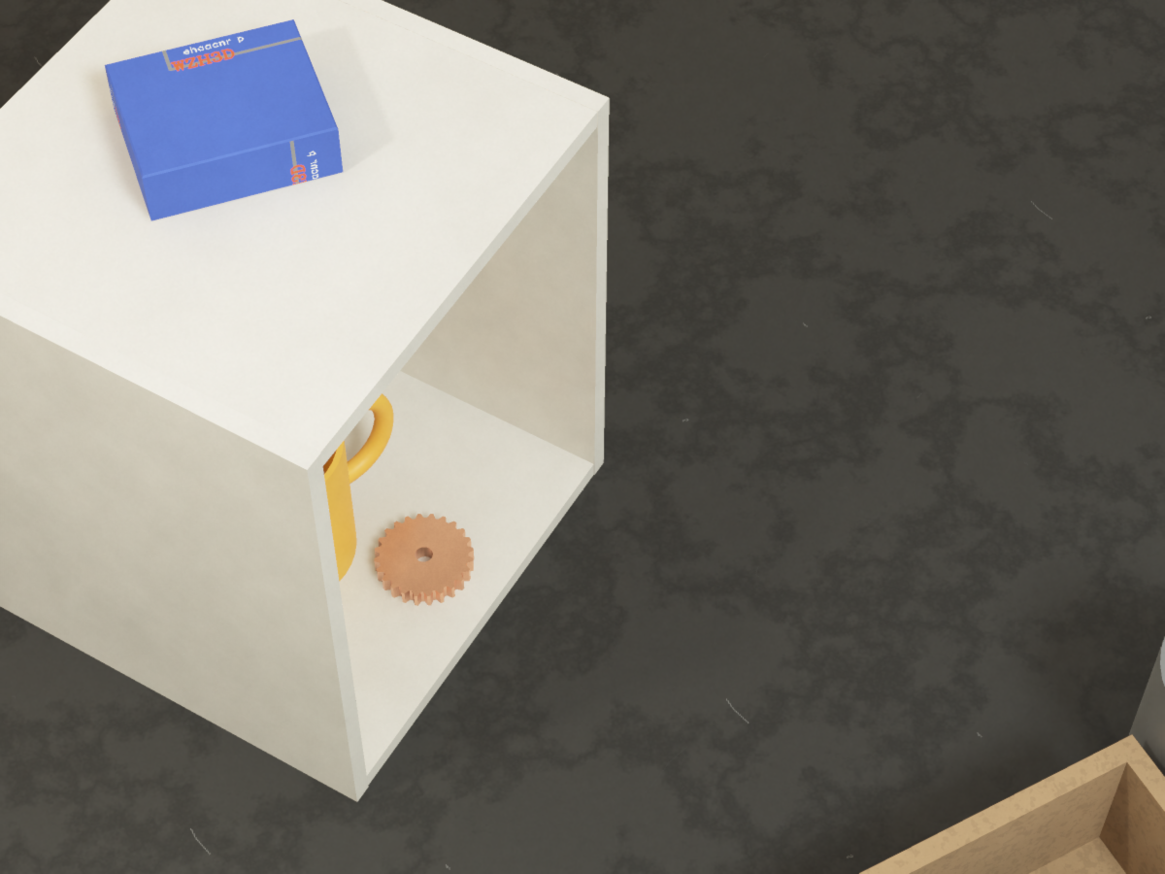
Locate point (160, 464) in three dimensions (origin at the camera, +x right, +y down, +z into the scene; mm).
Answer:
(-173, 11, 1008)

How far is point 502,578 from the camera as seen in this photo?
1222mm

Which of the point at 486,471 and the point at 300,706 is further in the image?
the point at 486,471

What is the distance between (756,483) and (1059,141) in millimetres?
304

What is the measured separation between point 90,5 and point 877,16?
47.3cm

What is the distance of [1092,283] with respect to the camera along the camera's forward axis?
1.349 metres

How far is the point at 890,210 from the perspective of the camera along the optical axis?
138.0 centimetres

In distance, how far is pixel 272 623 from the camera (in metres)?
1.063

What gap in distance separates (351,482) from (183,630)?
14.6 centimetres

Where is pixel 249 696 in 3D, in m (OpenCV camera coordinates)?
(-0.154, 0.120, 1.136)

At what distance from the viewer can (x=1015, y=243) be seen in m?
1.366

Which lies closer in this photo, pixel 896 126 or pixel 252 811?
pixel 252 811

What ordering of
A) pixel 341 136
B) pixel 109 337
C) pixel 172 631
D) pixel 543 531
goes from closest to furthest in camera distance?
pixel 109 337, pixel 341 136, pixel 172 631, pixel 543 531

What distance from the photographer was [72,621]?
1.185 metres

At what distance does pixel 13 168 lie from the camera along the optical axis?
103.5cm

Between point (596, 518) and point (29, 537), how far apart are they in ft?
0.946

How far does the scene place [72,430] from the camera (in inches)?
40.52
